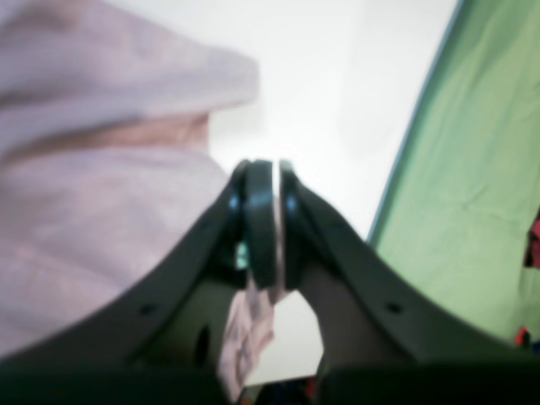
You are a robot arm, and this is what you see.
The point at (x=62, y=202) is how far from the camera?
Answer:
6.3 inches
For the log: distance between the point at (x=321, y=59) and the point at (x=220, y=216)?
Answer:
6.7 inches
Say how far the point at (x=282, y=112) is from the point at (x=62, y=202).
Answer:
5.5 inches
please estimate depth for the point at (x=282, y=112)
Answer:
8.3 inches
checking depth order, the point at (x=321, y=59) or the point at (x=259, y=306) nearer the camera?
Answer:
the point at (x=321, y=59)
